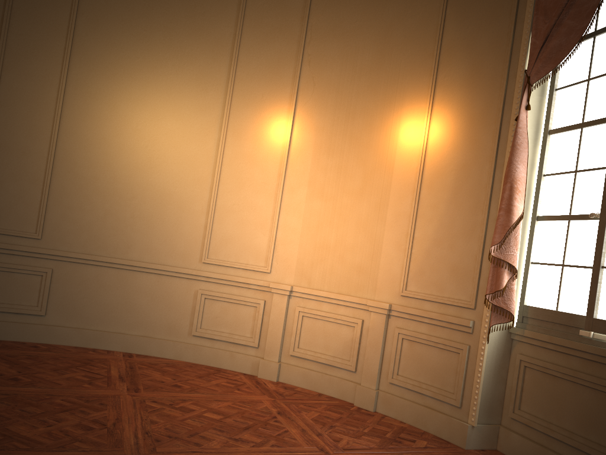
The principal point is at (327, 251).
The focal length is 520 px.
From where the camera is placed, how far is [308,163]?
16.1 ft

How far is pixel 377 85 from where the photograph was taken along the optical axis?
4.64 metres

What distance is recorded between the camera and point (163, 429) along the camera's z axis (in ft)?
10.5

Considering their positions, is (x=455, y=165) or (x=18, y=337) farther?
(x=18, y=337)

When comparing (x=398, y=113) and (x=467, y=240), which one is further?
(x=398, y=113)

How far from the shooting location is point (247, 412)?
3.76m

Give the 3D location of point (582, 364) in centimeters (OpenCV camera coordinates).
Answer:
(157, 70, 324)

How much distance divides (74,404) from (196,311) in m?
1.77

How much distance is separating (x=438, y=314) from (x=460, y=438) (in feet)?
2.91

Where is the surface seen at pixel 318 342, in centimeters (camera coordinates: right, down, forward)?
(-8, 82, 471)

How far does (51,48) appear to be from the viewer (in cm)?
493

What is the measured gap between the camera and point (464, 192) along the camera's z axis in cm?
398

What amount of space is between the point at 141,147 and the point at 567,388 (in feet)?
13.9

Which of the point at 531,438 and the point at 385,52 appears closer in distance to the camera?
the point at 531,438

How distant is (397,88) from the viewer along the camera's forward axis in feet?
14.8

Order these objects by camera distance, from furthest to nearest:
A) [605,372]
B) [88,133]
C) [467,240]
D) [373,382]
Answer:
1. [88,133]
2. [373,382]
3. [467,240]
4. [605,372]

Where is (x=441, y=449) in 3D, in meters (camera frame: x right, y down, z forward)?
(0.78, 1.35, 3.57)

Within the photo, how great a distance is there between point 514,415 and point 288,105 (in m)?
3.32

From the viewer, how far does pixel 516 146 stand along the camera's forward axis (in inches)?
140

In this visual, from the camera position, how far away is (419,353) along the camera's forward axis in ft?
13.5

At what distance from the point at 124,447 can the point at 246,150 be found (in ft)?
10.0

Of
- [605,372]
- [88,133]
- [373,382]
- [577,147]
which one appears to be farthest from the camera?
[88,133]

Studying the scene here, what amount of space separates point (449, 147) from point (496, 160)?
458 millimetres
